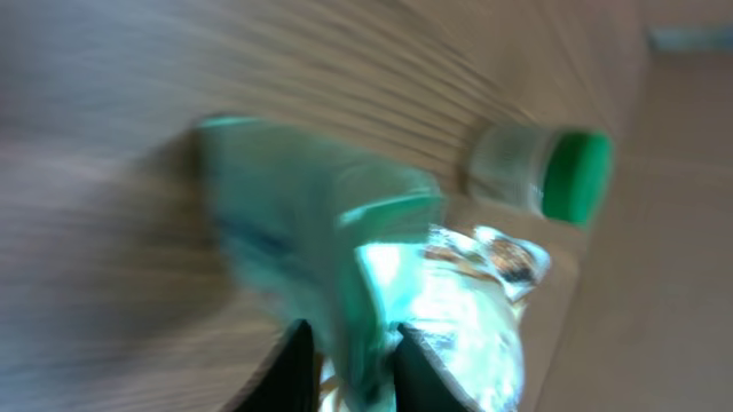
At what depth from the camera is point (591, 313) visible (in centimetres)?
55.9

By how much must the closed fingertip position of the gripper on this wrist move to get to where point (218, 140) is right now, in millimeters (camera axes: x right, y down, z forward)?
(-58, -61, 54)

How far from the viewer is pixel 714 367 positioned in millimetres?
469

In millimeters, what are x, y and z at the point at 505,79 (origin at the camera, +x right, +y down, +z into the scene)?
(123, -108, 321)

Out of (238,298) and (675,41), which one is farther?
(675,41)

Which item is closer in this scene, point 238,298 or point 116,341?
point 116,341

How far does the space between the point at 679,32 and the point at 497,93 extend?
52.1 centimetres

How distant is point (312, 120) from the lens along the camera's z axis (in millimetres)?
184

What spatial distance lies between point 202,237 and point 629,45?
2.351 ft

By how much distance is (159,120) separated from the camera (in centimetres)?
13.5

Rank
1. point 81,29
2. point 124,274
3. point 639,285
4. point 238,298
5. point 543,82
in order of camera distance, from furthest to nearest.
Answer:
point 639,285 > point 543,82 > point 238,298 > point 124,274 > point 81,29

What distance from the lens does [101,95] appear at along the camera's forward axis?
121 mm

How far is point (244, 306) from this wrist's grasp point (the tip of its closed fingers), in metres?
0.105

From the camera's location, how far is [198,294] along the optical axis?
0.532 ft

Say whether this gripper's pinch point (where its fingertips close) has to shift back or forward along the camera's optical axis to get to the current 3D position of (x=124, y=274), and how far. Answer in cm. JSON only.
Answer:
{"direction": "forward", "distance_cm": 4.4}

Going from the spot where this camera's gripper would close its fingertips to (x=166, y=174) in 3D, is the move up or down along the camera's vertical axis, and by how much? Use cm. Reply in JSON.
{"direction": "up", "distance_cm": 4.6}

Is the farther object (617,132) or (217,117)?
(617,132)

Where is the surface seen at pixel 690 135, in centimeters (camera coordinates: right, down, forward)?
(50.1, -10.6, 56.4)

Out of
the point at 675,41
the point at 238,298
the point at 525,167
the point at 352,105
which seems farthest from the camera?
the point at 675,41

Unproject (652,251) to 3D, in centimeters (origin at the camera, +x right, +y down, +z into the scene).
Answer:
(42.5, 6.9, 54.1)

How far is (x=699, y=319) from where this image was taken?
0.490 m

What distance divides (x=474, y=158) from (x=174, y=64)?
0.678 feet

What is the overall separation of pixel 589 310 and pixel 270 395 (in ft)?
2.069

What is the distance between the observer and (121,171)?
13.0 cm

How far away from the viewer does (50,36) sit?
0.109 meters

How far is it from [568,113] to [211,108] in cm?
45.2

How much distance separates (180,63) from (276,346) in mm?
146
